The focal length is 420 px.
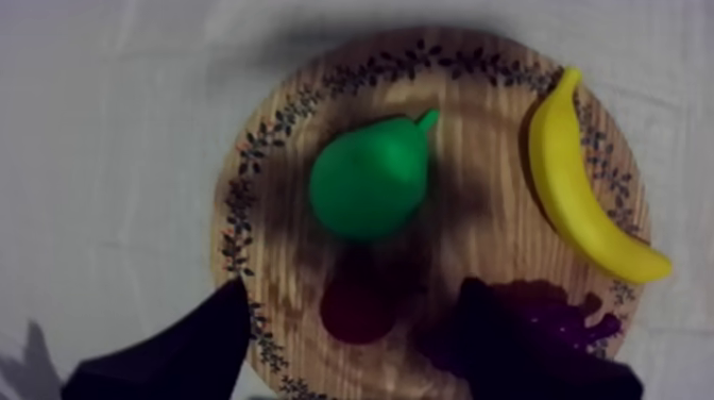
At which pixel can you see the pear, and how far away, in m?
(370, 192), 0.211 m

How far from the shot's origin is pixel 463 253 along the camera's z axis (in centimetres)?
26.7

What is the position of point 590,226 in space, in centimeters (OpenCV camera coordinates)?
(12.9, 1.4, 21.6)

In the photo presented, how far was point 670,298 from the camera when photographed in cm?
25.6

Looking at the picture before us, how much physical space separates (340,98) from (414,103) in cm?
4.7

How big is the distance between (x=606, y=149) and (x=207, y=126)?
274 millimetres

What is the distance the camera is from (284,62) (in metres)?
0.266

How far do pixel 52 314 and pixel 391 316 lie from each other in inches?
14.32

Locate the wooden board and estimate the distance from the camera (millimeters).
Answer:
[479, 138], 256 millimeters

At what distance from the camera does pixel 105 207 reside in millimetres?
301

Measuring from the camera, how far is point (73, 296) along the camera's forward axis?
32.5cm

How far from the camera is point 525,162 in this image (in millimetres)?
254

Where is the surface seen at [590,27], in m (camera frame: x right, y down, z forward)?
(0.153, -0.121, 0.238)

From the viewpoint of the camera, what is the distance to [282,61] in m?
0.266

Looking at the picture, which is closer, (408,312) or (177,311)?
(408,312)

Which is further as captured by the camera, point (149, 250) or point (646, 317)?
point (149, 250)

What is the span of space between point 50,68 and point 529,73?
0.408 meters

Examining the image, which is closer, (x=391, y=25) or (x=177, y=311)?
(x=391, y=25)

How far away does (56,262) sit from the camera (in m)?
0.321

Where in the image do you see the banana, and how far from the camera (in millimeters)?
(579, 192), 216 millimeters
